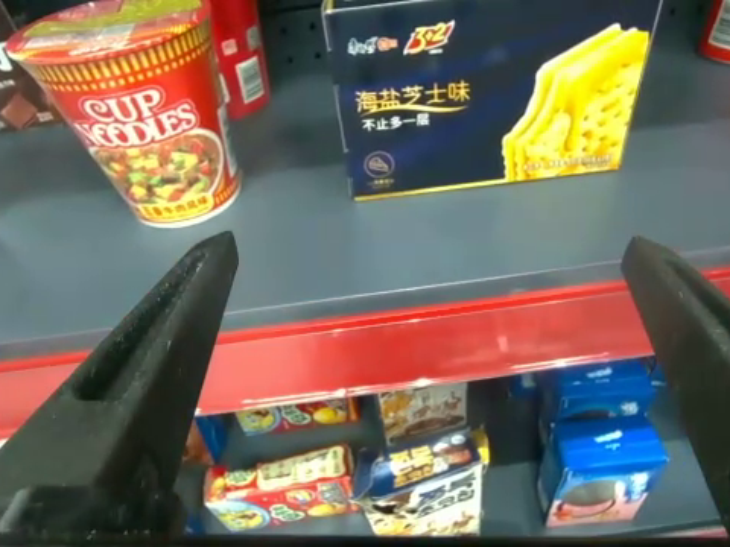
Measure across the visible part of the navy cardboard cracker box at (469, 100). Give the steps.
Physical span ~ 16.2 cm
Endpoints: (336, 100), (636, 100)
Apparent span = 636 - 336 = 300 px
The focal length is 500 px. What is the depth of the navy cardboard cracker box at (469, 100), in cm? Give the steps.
Depth = focal length * physical span / apparent span = 500 * 16.2 / 300 = 27.0 cm
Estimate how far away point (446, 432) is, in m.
0.497
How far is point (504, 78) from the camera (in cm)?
25.5
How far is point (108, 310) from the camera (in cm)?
24.6
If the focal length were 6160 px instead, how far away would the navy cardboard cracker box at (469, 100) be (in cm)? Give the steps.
Depth = focal length * physical span / apparent span = 6160 * 16.2 / 300 = 332.6 cm
